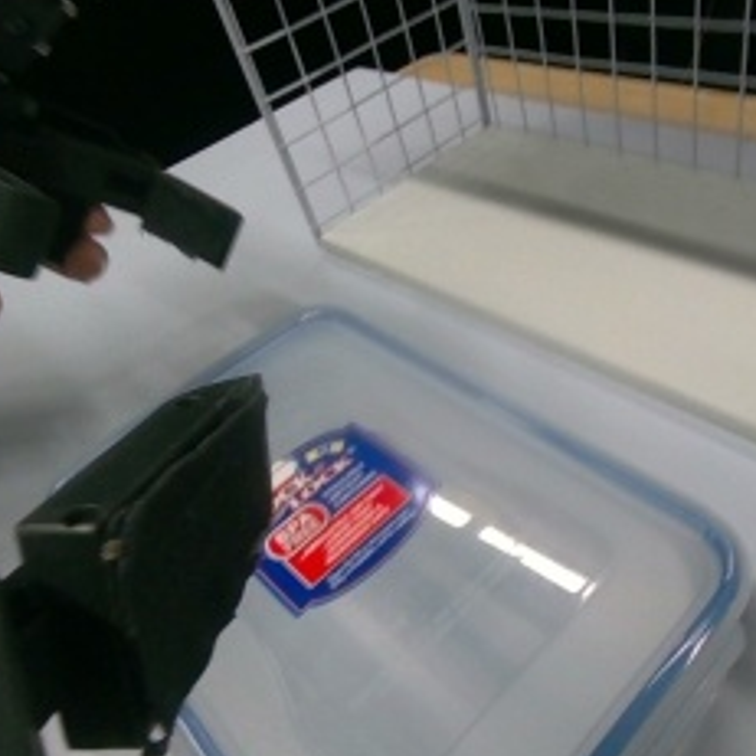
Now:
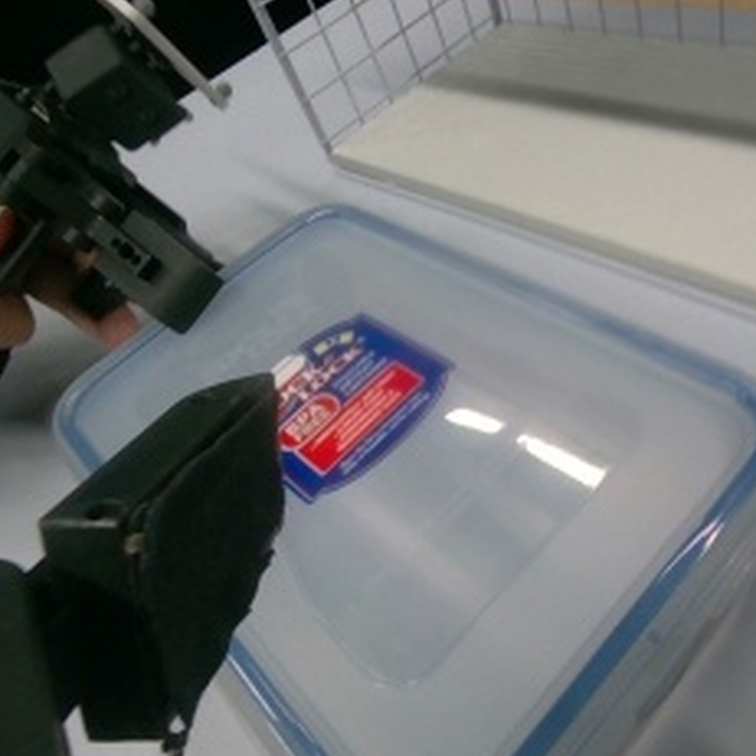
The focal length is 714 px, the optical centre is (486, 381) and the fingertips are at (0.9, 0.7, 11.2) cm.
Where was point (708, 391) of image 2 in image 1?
[680, 527]
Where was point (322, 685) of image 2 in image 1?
out of view
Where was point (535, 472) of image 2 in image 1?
[523, 590]
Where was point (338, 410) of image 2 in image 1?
[327, 521]
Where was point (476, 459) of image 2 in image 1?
[465, 574]
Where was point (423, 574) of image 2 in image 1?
[411, 691]
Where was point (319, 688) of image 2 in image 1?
out of view
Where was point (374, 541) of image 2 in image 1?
[361, 657]
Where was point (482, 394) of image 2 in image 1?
[471, 509]
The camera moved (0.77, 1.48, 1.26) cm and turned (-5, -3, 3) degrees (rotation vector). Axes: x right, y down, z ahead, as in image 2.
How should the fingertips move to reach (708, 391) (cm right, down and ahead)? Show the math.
Match in image 1: (680, 527)
Lens distortion: small
Corrected for the turn = (680, 527) rotated by (5, 3, -3) degrees = (724, 454)
Parallax in y = 454 - 391 = 63 px
Pixels from centre = 454 - 381 = 73 px
Depth = (focal length * move down - pixels from centre * move ahead) / parallax = (714 * 1.48 - 73 * 1.26) / 63 = (1056.72 - 91.98) / 63 = 964.74 / 63 = 15.3 cm
Right of the camera = (x - centre x) * depth / focal length = (708 - 486) * 15.3 / 714 = 4.8 cm
Down from the camera = (y - centre y) * depth / focal length = (391 - 381) * 15.3 / 714 = 0.2 cm
Offset = (right, down, depth) - fingertips = (4.8, 0.2, 15.3) - (0.9, 0.7, 11.2) = (3.9, -0.5, 4.1) cm
Is that point where the fingertips would close? no
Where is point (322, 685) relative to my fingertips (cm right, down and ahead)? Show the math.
Match in image 1: out of view, so can't triangulate
Depth ≈ 13.9 cm
Right of the camera = (x - centre x) * depth / focal length = (322 - 486) * 13.9 / 714 = -3.2 cm
Down from the camera = (y - centre y) * depth / focal length = (685 - 381) * 13.9 / 714 = 5.9 cm
Offset = (right, down, depth) - fingertips = (-3.2, 5.9, 13.9) - (0.9, 0.7, 11.2) = (-4.1, 5.2, 2.7) cm
Is that point where the fingertips would close? no
